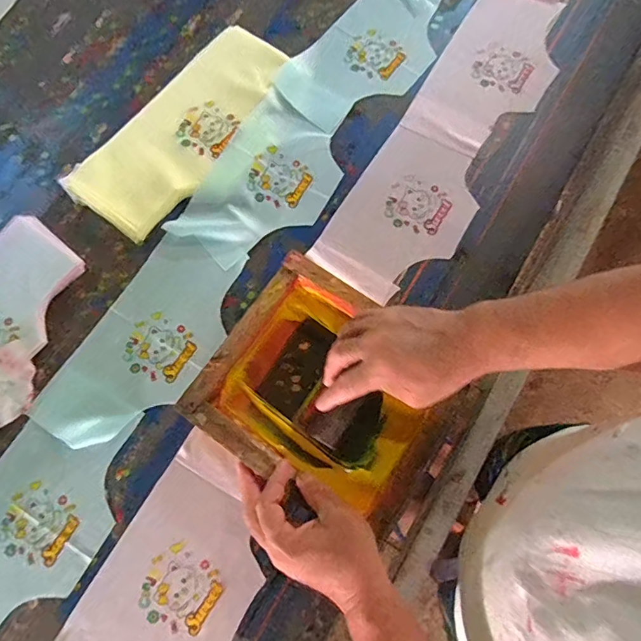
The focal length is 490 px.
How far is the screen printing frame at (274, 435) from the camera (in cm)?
55.3
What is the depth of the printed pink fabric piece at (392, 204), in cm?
63.5
